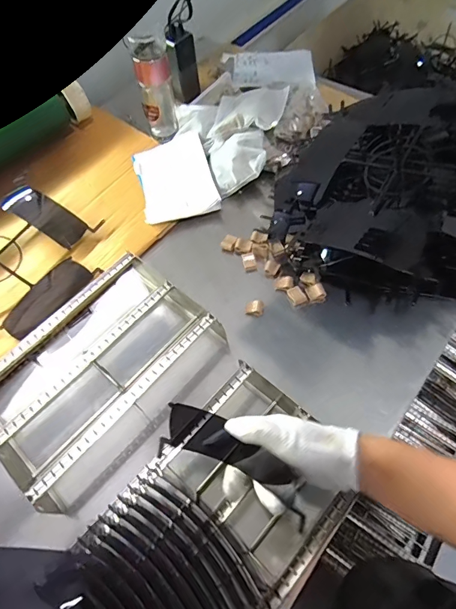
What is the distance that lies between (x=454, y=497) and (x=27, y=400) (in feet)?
1.81

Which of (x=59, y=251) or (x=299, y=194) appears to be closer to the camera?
(x=59, y=251)

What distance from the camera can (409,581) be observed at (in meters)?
0.52

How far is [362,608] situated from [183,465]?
0.30 meters

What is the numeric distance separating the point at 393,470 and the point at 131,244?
529 mm

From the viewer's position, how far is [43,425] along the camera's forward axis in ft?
1.79

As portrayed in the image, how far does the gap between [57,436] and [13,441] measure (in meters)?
0.06

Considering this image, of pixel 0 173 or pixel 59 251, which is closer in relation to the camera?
pixel 59 251

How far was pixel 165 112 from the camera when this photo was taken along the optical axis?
2.648ft

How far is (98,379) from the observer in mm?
578

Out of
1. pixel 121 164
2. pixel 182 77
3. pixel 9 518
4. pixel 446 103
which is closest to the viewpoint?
pixel 9 518

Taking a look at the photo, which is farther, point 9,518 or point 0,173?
point 0,173

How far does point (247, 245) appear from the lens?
665 millimetres

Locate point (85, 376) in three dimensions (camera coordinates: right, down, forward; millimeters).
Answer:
(-206, 105, 579)

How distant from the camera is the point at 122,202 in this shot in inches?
28.70

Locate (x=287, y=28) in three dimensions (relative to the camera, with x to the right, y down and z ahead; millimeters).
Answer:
(253, -1168, 1697)

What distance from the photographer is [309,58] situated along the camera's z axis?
0.89 metres

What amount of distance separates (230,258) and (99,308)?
232 millimetres

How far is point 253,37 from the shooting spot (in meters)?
1.76

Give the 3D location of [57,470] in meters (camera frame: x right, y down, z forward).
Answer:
(-0.198, 0.193, 0.466)

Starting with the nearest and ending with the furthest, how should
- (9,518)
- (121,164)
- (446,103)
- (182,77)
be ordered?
(9,518) → (446,103) → (121,164) → (182,77)

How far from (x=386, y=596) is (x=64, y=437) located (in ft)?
1.53

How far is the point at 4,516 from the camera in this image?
1.842 ft
